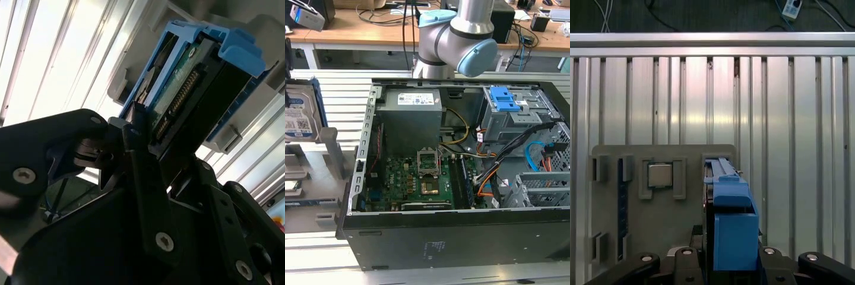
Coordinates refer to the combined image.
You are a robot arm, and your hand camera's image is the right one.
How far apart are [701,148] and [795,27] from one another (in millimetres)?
1143

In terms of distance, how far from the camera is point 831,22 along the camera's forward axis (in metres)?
1.215

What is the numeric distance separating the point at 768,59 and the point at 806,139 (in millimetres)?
130

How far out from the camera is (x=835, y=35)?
13.77 inches

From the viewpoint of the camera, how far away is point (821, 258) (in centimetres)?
10.8

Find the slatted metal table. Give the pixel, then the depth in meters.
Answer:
(817, 148), 0.348 meters

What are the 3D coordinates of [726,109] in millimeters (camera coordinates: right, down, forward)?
(20, -48, 348)

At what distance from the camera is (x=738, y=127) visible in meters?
0.350

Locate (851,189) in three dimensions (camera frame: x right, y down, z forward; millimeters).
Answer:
(203, 68, 343)

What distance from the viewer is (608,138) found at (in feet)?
1.131

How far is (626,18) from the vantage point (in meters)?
1.206

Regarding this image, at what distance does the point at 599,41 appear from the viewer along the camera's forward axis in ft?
1.146

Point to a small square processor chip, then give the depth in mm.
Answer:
[659,176], 325 mm

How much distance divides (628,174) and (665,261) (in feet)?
0.748

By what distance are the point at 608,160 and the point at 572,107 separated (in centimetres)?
10.0

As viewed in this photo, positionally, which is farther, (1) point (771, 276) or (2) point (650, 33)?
(2) point (650, 33)

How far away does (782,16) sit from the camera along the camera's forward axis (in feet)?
3.951

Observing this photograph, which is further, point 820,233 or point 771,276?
point 820,233

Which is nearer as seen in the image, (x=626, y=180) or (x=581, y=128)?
(x=626, y=180)

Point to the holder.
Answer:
[663,225]
